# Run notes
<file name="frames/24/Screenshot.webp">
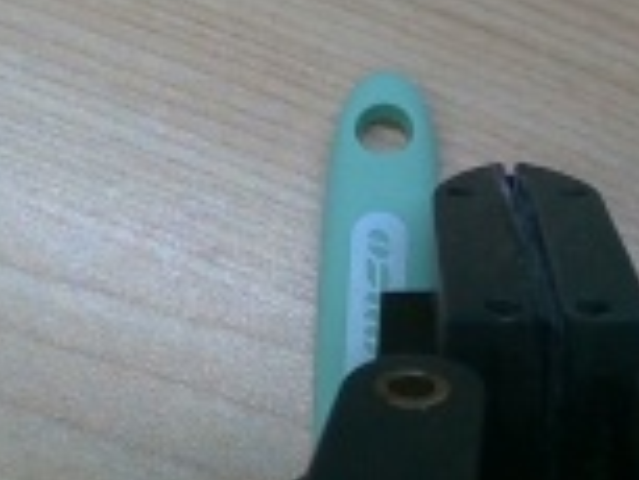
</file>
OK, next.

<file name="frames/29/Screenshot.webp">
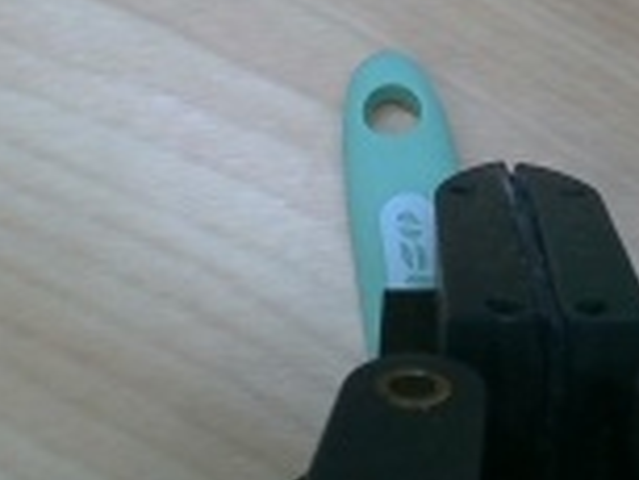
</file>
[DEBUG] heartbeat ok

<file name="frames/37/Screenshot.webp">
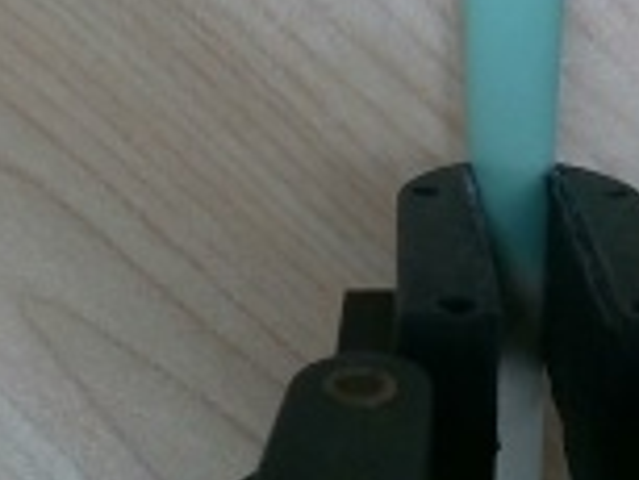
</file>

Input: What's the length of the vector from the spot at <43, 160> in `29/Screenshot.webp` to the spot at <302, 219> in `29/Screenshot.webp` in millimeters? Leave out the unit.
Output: 37
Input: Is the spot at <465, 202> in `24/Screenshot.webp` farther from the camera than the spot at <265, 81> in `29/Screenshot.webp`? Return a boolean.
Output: False
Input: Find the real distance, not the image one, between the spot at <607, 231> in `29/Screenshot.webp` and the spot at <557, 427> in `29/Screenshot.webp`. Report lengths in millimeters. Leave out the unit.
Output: 21
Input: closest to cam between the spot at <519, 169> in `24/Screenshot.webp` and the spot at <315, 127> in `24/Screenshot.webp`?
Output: spot at <519, 169> in `24/Screenshot.webp`
